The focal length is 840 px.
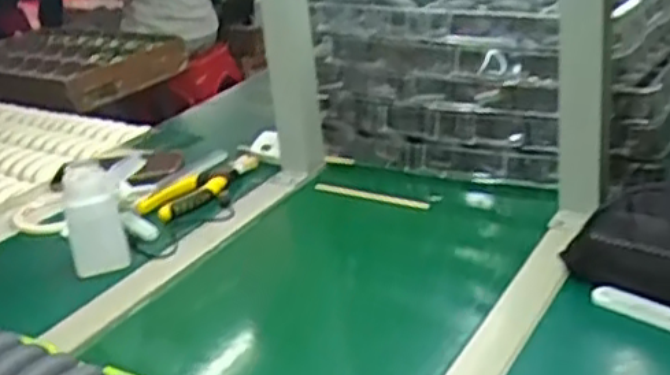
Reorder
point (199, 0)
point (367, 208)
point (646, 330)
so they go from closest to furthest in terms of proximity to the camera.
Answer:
point (646, 330) → point (367, 208) → point (199, 0)

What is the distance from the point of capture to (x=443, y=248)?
101.8 cm

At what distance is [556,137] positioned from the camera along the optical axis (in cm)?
92.4

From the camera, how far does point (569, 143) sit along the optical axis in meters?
0.936

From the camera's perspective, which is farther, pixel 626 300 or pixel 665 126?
pixel 665 126

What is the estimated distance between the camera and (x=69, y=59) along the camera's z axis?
2.220 metres

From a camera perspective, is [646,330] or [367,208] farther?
[367,208]

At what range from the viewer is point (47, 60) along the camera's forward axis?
2.254 metres

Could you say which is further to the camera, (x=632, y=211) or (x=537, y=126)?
(x=537, y=126)

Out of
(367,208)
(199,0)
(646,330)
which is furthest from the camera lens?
(199,0)

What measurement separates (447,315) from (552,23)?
0.423 metres

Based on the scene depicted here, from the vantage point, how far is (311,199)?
1023mm

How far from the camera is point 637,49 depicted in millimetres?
837

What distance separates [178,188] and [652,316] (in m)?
0.549

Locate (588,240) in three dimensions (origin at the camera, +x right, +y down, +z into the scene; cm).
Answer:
(21.9, 4.6, 72.6)

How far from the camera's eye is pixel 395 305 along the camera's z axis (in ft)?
3.711

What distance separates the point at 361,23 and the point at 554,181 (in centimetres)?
29.0

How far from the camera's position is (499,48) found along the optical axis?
2.899ft

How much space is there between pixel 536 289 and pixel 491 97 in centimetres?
23.9

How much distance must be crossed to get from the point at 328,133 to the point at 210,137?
7.95 inches

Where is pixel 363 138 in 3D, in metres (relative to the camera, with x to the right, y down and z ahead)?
(0.036, -0.060, 1.036)

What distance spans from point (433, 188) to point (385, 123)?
10.1cm

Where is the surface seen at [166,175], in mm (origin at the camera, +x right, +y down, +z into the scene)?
(-213, -15, 1054)
